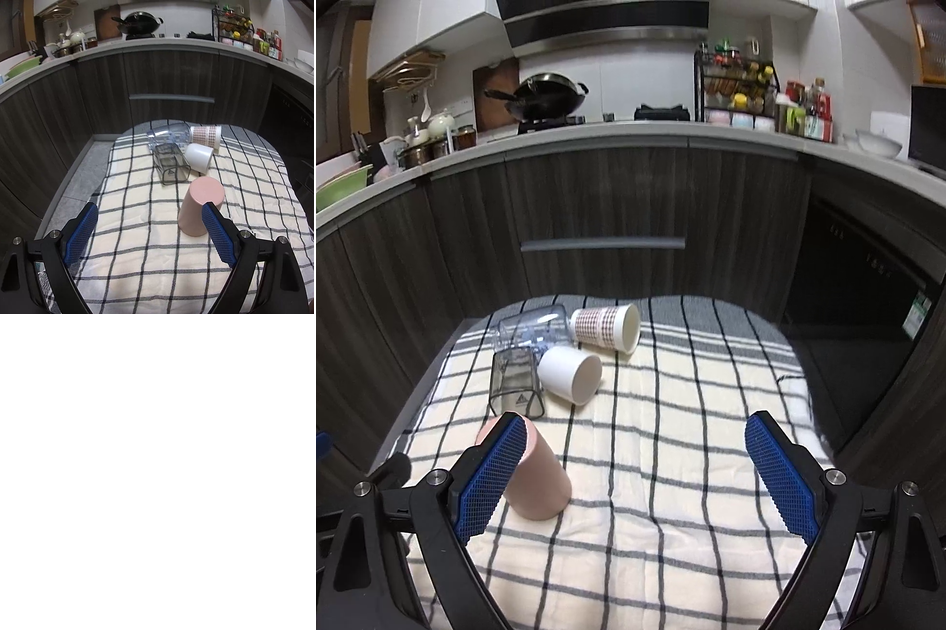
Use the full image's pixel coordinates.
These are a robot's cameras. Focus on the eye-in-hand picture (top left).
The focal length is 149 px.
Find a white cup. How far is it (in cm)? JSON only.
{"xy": [200, 157], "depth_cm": 33.7}
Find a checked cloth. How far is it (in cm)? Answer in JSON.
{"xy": [139, 217], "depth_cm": 29.7}
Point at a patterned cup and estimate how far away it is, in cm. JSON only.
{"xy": [207, 136], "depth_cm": 40.4}
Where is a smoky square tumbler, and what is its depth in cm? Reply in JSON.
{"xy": [171, 164], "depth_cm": 39.6}
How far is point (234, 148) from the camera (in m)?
0.435
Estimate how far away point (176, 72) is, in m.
0.801
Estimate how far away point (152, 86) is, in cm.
90.4
